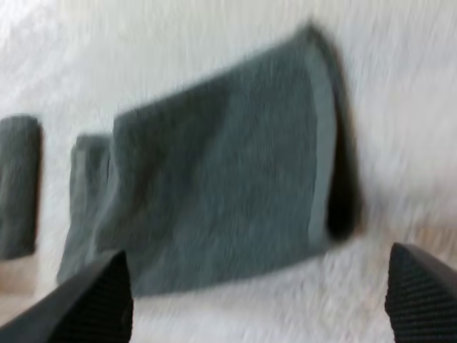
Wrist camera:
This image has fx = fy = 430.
true width of the fabric near (208, 182) ... 149 millimeters
distance camera to the fabric near (208, 182) ... 323 millimeters
